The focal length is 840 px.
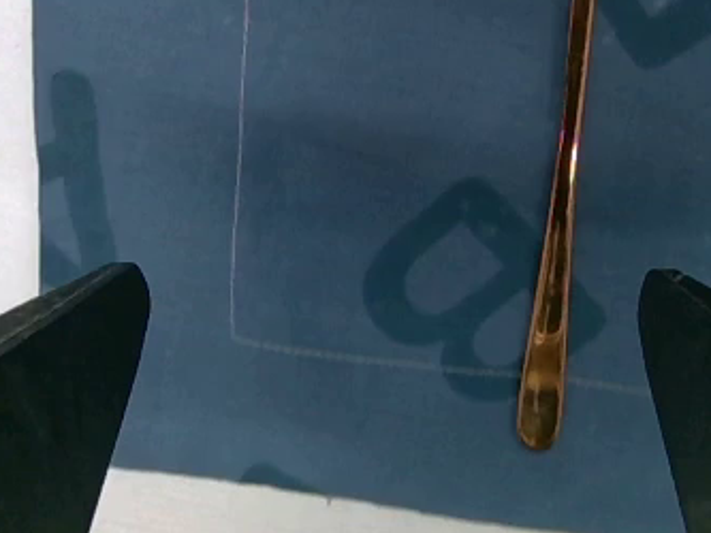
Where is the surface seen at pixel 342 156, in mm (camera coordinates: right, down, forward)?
(-3, -27, 202)

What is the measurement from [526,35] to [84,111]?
0.108 meters

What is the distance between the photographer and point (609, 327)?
209 mm

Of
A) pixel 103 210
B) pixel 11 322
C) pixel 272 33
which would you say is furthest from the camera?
pixel 103 210

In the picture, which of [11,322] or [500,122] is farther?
[500,122]

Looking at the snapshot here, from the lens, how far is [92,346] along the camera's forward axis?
0.133 m

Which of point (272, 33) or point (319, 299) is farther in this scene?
point (319, 299)

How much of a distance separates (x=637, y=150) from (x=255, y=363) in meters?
0.112

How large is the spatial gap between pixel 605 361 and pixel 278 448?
91mm

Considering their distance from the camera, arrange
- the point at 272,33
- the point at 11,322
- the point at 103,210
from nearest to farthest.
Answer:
the point at 11,322, the point at 272,33, the point at 103,210

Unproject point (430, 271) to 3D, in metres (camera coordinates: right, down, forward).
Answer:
(0.019, 0.001, 0.209)

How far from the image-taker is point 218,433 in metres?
0.235

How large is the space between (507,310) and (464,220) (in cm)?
2.6

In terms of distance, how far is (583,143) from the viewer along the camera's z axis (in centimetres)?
19.3

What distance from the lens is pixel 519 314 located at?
0.211m

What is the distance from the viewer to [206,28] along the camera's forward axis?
7.68 inches

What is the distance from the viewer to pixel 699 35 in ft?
0.590

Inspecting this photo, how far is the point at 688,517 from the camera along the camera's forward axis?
12.5cm

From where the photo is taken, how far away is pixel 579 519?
0.230 meters

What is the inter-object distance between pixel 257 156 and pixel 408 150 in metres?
0.037

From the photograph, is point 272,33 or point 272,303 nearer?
point 272,33

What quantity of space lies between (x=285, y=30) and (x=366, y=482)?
12.3cm

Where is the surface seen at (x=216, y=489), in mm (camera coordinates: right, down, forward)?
(-38, 62, 243)
